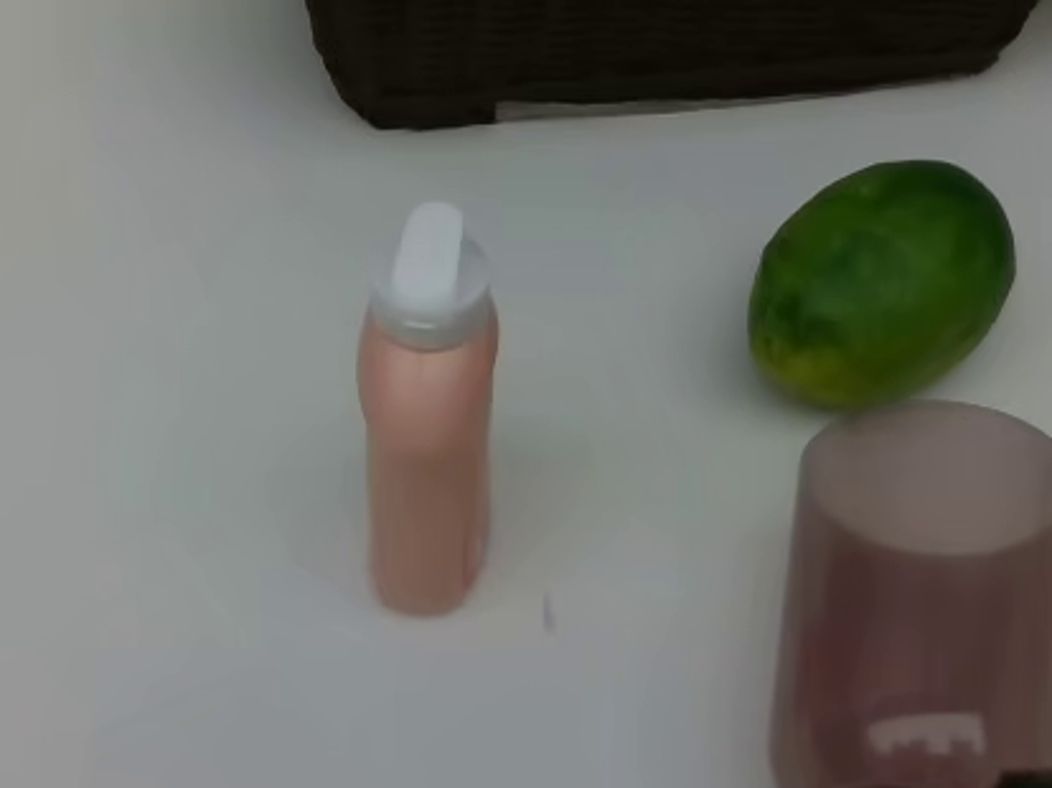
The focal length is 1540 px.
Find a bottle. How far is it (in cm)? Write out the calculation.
Position in the image: (428, 448)
Edges: (361, 404), (491, 412)
Size in the image = sqrt((491 - 361)^2 + (412 - 404)^2) = 130 px
Physical size: about 3.0 cm
Distance = focal length * physical size / size in the image = 1540 * 3.0 / 130 = 35.5 cm
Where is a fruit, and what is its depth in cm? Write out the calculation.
Position in the image: (880, 283)
Edges: (777, 387), (980, 184)
Size in the image = sqrt((980 - 777)^2 + (387 - 184)^2) = 287 px
Physical size: about 7.7 cm
Distance = focal length * physical size / size in the image = 1540 * 7.7 / 287 = 41.3 cm
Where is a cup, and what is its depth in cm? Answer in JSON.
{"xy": [921, 636], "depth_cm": 33.7}
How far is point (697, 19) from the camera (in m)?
0.496
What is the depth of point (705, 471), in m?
0.438
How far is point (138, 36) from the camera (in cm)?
56.9
